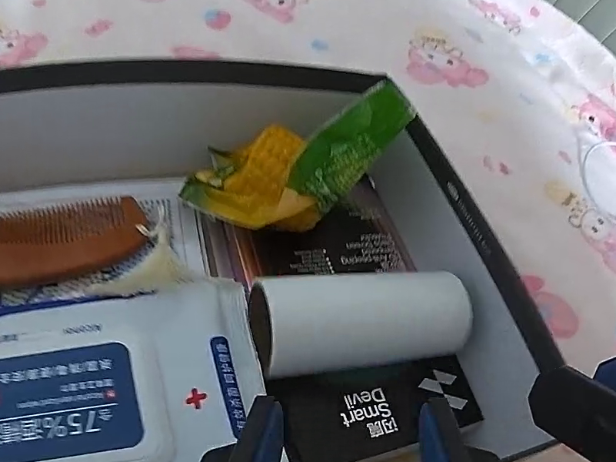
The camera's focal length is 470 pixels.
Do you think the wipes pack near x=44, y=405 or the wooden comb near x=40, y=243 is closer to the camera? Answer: the wipes pack
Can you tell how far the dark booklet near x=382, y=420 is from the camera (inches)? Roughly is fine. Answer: approx. 9 inches
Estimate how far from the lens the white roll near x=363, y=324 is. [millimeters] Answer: approx. 205 millimeters
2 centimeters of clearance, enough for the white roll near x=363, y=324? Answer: no
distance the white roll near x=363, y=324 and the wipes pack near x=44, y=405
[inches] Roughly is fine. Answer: approx. 5 inches
